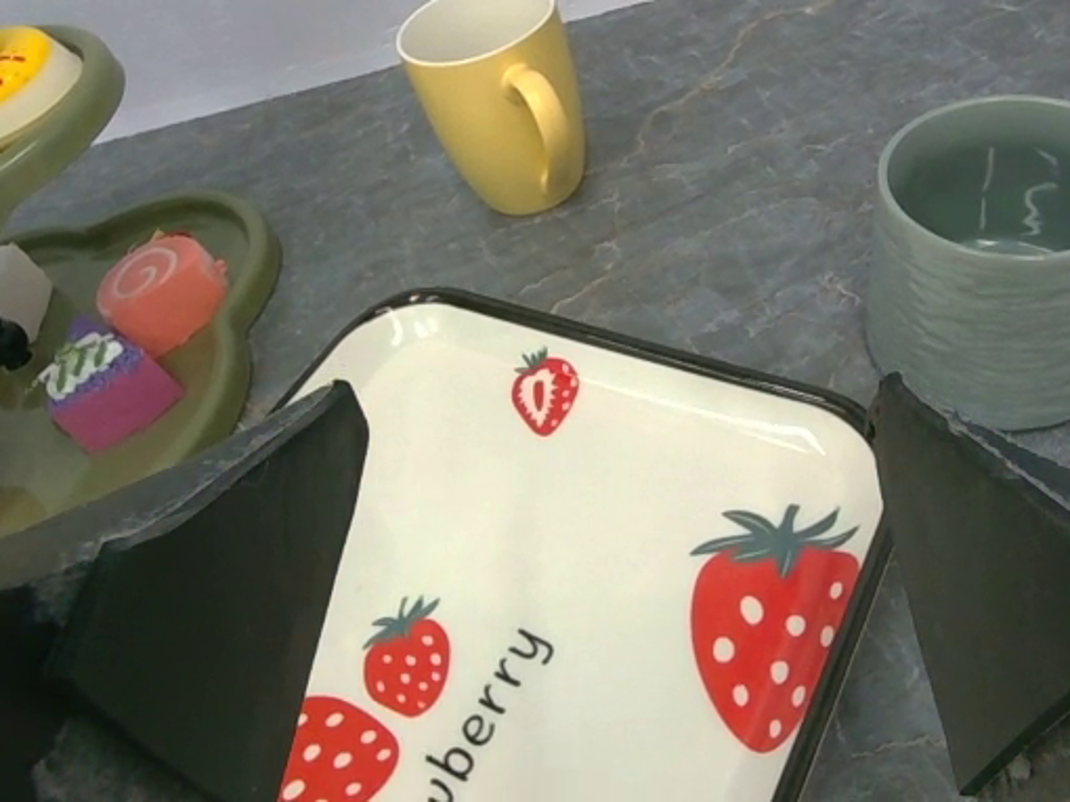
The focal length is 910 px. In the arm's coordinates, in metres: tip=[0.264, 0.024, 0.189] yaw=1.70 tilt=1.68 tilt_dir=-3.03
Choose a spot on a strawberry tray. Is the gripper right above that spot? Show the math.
Strawberry tray: pixel (619, 538)
Where the gripper would land: (745, 768)
Offset right in the picture ≈ -0.039 m
Offset up in the picture ≈ 0.083 m
Picture right, in the arm's axes = (cos(yaw), sin(yaw)) = (cos(1.70), sin(1.70)) = (-0.129, 0.992)
Picture up, in the arm's axes = (-sin(yaw), cos(yaw)) = (-0.992, -0.129)
Move = offset right · picture right + offset up · picture up = -0.039 · (-0.129, 0.992) + 0.083 · (-0.992, -0.129) = (-0.077, -0.049) m
Goal = tip + move = (0.264, 0.024) + (-0.077, -0.049) = (0.187, -0.025) m
Length of the move = √((-0.077)² + (-0.049)²) = 0.091 m
Lined up (within 0.02 m)? 0.091 ≥ 0.02, so no
